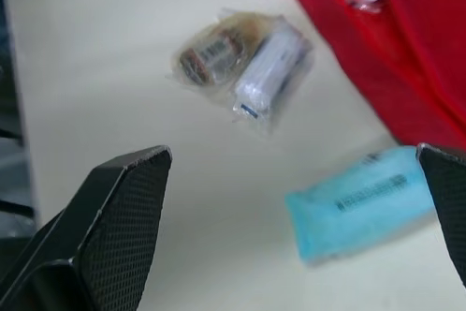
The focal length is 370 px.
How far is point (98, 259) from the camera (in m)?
0.06
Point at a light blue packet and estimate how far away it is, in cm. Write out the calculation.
Position in the image: (359, 207)
Edges: (343, 172), (377, 242)
Size in pixels = √((377 − 343)² + (242 − 172)²) = 78 px
Actual size ≈ 4.4 cm
Depth = focal length × actual size ÷ size in pixels = 370 × 4.4 ÷ 78 = 20.9 cm
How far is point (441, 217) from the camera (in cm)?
9.2
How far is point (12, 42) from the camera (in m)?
0.26
